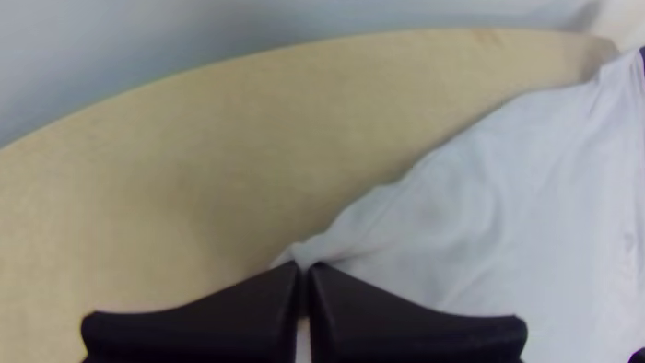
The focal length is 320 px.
<question>How far is the spot at x=527, y=200 from me, looking through this camera? Use a full sentence.</question>
<answer>The range from the camera to the spot at x=527, y=200 is 7.3 in.</answer>
<question>What's the z-distance of pixel x=465, y=119 from the camera? Tell me briefly.</question>
<answer>The z-distance from the camera to pixel x=465, y=119 is 8.4 in.</answer>
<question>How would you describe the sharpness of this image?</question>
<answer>The image is rather soft and blurry, with little fine detail visible.</answer>
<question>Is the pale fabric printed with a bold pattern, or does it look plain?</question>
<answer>Plain, with soft creases.</answer>
<question>Identify whichever of pixel x=557, y=164 and pixel x=252, y=223 lies farther from the camera. Use a full sentence.</question>
<answer>As for pixel x=557, y=164 and pixel x=252, y=223, the farther away is pixel x=557, y=164.</answer>
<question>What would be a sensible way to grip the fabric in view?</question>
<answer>Pinch a raised fold gently.</answer>
<question>In terms of distance to the camera, which is greater: pixel x=354, y=29 or pixel x=186, y=241? Use a full sentence.</question>
<answer>As for pixel x=354, y=29 and pixel x=186, y=241, the farther away is pixel x=354, y=29.</answer>
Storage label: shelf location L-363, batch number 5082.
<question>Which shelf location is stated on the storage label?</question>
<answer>The stated shelf location is L-363.</answer>
